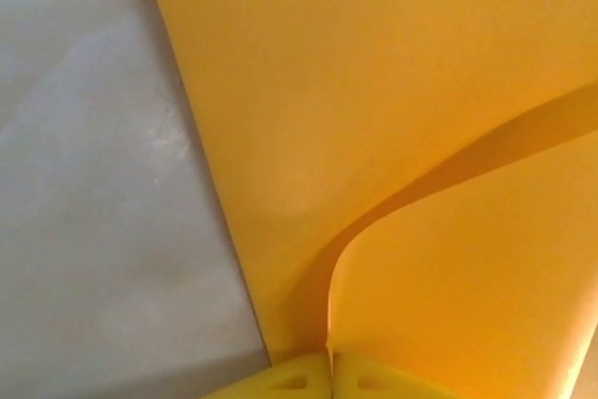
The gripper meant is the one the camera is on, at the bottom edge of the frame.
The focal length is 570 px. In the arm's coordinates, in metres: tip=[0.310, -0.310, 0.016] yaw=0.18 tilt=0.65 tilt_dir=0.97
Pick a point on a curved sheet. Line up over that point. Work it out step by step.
Curved sheet: at (434, 78)
Where the gripper would land: (326, 378)
Gap right in the picture ≈ 0.020 m
Gap up in the picture ≈ 0.052 m
Picture right, in the arm's axes = (cos(yaw), sin(yaw)) = (cos(0.18), sin(0.18)) = (0.984, 0.179)
Picture up, in the arm's axes = (-sin(yaw), cos(yaw)) = (-0.179, 0.984)
Move = gap right * picture right + gap up * picture up = 0.020 * (0.984, 0.179) + 0.052 * (-0.179, 0.984) = (0.010, 0.055) m
Target = tip + move = (0.310, -0.310) + (0.010, 0.055) = (0.320, -0.255) m
Distance to move = sqrt(0.010^2 + 0.055^2) = 0.056 m
Lined up already (within 0.02 m)? 0.056 >= 0.02, so no
